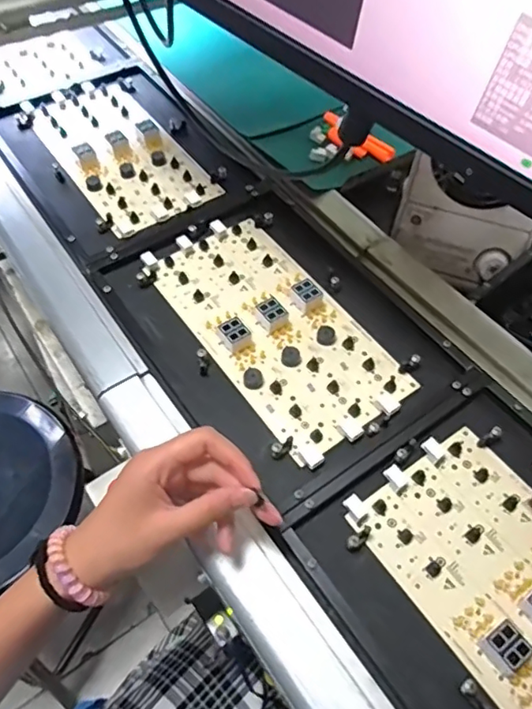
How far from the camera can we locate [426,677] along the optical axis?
34.3cm

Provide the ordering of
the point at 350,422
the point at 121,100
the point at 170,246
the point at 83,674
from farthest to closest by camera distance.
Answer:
the point at 83,674, the point at 121,100, the point at 170,246, the point at 350,422

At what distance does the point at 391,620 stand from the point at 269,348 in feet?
0.782

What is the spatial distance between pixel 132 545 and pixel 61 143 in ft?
1.691

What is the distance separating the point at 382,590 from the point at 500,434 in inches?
6.34

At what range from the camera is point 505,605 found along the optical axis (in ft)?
1.201

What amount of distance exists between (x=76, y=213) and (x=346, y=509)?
0.412m

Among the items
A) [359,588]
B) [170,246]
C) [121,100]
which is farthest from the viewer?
[121,100]

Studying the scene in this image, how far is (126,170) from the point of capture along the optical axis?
0.620m

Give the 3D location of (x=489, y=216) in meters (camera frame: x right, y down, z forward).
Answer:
(0.228, -0.140, 0.558)

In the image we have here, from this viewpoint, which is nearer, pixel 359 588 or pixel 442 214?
pixel 359 588

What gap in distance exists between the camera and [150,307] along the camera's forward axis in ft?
1.686

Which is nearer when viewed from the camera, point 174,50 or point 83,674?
point 174,50

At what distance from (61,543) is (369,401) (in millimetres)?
260

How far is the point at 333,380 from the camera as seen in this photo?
0.471 meters

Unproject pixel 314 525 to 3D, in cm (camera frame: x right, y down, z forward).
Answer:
(3.6, 12.7, 39.9)

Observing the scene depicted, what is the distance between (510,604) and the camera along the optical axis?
36.7 cm

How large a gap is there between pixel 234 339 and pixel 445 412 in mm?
188

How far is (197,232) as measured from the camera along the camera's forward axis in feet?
1.855

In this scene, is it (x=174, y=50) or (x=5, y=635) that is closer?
(x=5, y=635)

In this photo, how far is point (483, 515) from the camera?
1.324 ft

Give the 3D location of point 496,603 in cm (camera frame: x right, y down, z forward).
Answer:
(15.7, 17.0, 36.7)

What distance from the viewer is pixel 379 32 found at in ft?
1.038
